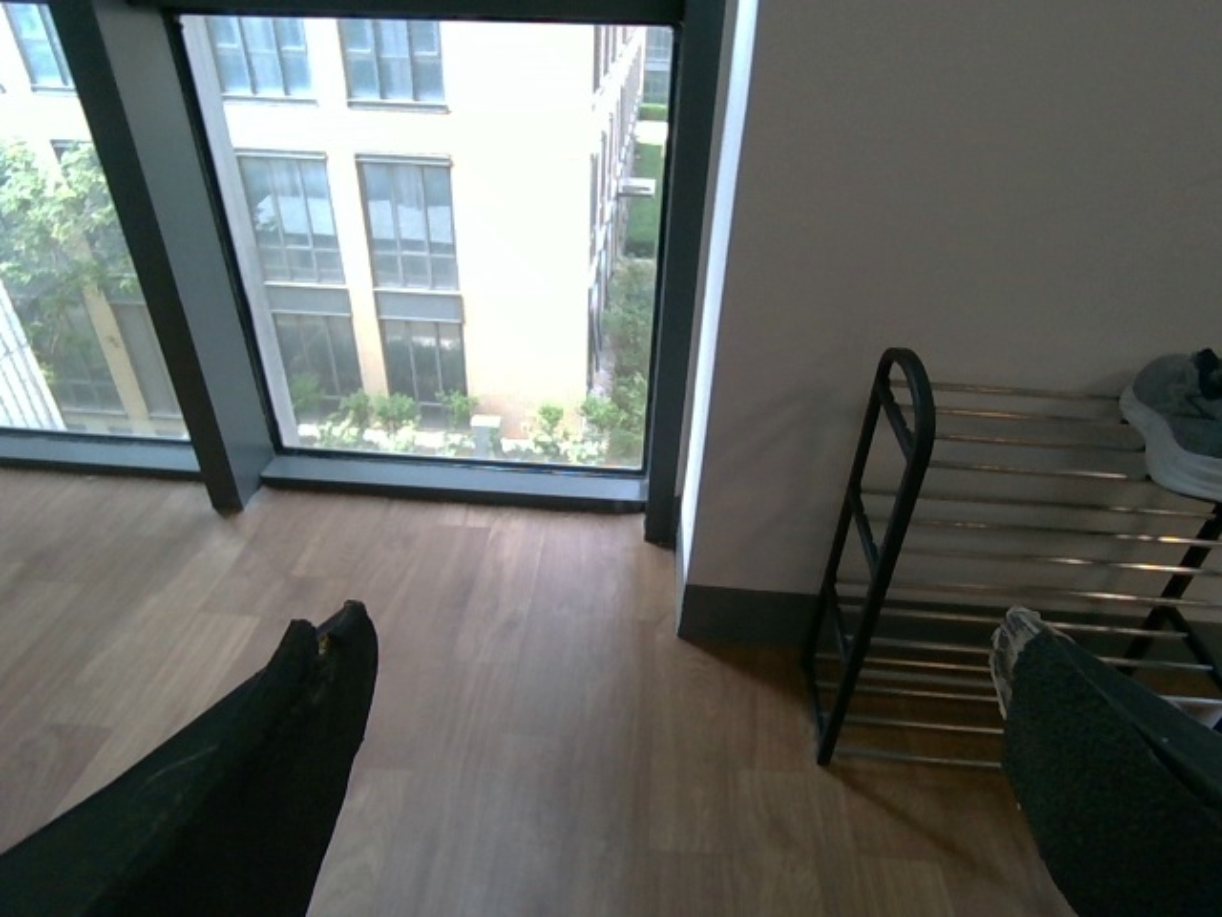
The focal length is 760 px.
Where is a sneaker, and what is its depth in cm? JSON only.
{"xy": [1173, 400], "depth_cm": 69.2}
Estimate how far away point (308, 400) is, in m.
1.42
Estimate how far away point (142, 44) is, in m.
1.03
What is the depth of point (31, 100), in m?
1.15
